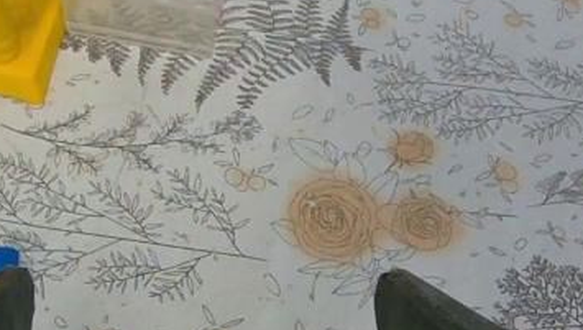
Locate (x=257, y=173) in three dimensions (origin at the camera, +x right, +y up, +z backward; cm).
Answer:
(-1.7, -0.4, -33.1)

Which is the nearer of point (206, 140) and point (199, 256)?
point (199, 256)

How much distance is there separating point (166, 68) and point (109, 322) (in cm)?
13.4

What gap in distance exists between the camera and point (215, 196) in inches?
12.65

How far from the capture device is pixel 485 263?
326 mm

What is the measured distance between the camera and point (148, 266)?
0.30 meters

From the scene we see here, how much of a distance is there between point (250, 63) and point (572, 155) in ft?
0.54

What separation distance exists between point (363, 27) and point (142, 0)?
0.12 m

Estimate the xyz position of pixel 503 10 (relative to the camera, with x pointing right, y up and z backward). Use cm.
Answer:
(11.3, 8.3, -40.7)

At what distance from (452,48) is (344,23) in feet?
0.19

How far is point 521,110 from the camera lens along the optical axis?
37.3cm

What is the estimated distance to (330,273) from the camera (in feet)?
1.02

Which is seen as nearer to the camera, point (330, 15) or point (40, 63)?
point (40, 63)

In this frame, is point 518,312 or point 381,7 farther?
point 381,7

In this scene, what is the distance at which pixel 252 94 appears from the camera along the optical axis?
353 mm

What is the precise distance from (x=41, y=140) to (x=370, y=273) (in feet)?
0.53

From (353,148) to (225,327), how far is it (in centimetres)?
10.9

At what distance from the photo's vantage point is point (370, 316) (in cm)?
30.5

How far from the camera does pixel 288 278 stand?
307 mm

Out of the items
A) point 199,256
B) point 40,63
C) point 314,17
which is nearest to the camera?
point 199,256

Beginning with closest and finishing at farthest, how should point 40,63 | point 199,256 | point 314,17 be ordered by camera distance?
point 199,256 → point 40,63 → point 314,17

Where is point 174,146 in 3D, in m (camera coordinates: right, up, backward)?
(-0.055, 0.008, -0.330)

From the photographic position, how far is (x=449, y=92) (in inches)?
14.64
